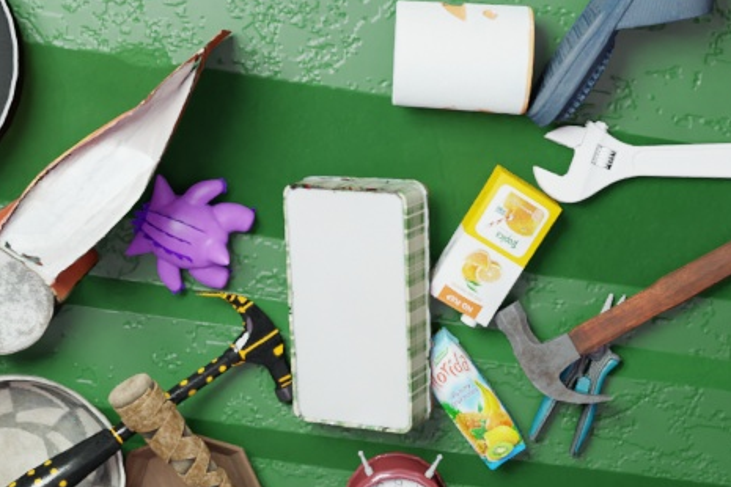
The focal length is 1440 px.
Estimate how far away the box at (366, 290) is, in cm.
118.2
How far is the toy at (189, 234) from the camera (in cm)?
116.8
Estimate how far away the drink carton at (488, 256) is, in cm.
119.7
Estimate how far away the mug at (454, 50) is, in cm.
112.8
